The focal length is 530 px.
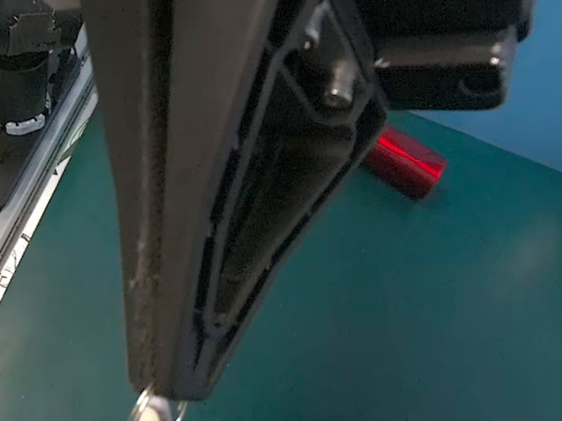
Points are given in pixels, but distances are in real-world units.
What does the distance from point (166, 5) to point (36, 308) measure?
0.31 m

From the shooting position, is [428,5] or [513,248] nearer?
[428,5]

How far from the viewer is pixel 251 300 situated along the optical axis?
0.12m

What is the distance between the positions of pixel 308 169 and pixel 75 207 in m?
0.34

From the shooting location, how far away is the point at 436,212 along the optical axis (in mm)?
605

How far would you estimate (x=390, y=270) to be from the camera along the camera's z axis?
0.52 metres

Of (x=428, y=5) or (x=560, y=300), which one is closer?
(x=428, y=5)

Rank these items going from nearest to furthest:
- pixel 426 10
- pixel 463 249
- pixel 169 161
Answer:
pixel 169 161 < pixel 426 10 < pixel 463 249

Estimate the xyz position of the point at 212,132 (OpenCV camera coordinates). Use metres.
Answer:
(-0.012, -0.012, 0.091)

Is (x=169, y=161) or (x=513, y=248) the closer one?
(x=169, y=161)

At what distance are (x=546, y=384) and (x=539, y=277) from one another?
0.437 feet

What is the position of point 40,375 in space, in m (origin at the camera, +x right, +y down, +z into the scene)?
(-0.158, 0.101, 0.327)

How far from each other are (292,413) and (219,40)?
336 millimetres

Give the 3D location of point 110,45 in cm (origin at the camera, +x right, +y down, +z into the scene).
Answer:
(-3.2, -2.8, 9.9)

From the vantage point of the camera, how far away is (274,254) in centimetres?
12.4

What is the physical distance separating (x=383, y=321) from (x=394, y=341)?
1.9 centimetres

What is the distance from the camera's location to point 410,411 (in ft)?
1.39

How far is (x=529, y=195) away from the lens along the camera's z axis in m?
0.70

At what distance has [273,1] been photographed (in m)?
0.09

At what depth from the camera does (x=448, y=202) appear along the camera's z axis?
2.051ft

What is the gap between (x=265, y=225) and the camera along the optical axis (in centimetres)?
12.3

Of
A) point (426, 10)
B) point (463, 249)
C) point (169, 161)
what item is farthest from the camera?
point (463, 249)

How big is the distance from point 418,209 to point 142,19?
52.8cm
